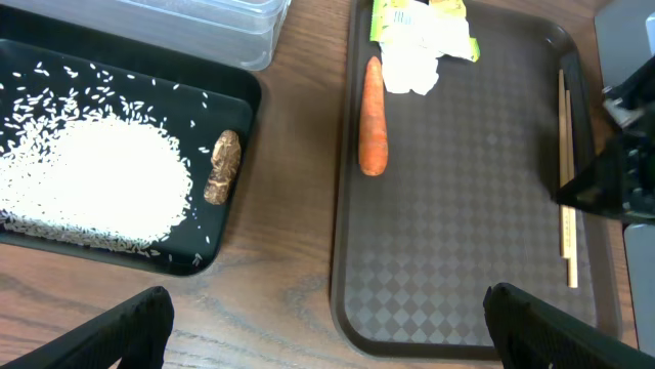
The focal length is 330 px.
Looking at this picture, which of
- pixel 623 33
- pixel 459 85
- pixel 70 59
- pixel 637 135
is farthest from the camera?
pixel 623 33

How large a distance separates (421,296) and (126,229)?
10.77 inches

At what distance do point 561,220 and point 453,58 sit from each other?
222 millimetres

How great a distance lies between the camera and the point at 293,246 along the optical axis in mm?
308

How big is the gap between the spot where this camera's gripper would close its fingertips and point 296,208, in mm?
225

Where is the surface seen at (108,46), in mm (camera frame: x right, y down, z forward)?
(-210, -131, 312)

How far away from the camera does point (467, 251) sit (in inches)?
13.27

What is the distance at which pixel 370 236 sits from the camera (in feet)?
1.059

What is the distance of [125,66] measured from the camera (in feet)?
1.054

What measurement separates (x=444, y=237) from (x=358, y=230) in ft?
0.295

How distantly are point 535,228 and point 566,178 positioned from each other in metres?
0.078

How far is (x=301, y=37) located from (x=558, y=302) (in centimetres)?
39.3

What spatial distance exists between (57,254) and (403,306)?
0.992 ft

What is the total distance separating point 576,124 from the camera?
0.406 m

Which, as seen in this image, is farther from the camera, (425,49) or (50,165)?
(425,49)

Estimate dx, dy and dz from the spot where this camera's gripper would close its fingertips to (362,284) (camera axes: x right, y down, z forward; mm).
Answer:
(32, 59, 214)

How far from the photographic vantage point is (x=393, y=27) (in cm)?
35.2

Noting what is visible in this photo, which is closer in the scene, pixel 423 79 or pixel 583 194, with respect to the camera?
pixel 583 194

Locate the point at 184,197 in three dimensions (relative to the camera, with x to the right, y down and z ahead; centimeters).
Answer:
(-13.2, 1.1, 30.1)

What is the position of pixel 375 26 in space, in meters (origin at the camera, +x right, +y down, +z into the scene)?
(0.051, -0.178, 0.372)

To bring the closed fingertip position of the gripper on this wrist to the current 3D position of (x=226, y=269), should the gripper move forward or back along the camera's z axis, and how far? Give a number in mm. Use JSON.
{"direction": "forward", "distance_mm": 197}

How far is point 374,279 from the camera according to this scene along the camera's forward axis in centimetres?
31.3

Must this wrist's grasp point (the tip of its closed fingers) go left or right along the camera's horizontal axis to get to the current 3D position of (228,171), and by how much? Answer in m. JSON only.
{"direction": "left", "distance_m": 0.088}

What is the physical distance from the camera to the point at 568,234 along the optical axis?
36.2cm

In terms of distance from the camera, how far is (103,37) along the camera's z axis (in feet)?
1.010

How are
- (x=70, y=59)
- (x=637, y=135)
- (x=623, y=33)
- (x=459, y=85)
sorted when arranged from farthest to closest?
(x=623, y=33)
(x=459, y=85)
(x=70, y=59)
(x=637, y=135)
